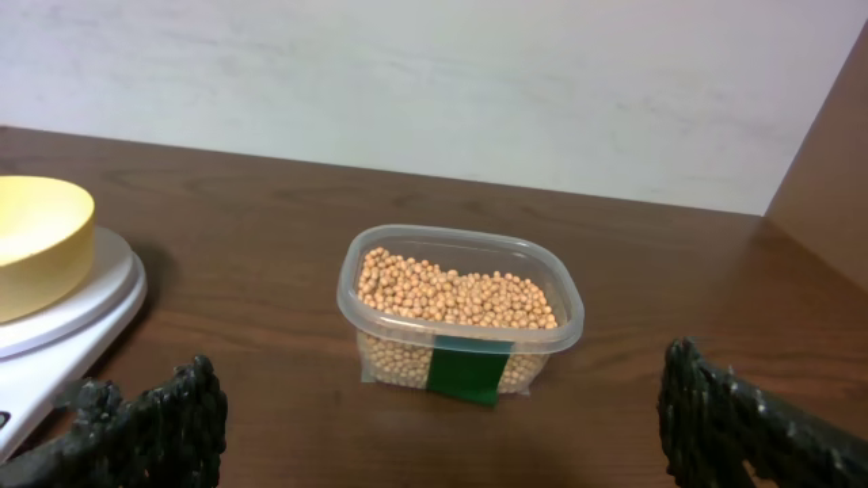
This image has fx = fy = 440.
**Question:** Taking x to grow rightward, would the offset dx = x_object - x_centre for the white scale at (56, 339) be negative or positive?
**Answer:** negative

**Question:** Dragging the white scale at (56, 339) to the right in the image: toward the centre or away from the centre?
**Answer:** toward the centre

